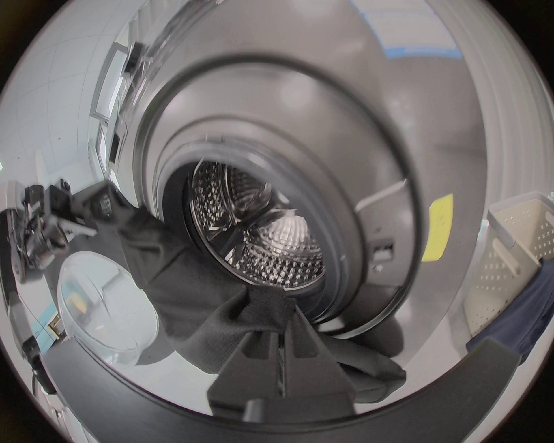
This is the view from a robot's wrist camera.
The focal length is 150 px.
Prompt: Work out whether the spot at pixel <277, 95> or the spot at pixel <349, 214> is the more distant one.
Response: the spot at pixel <349, 214>

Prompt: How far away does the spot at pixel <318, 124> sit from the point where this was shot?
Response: 8.9 cm

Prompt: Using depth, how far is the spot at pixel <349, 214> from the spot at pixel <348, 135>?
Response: 5.9 cm

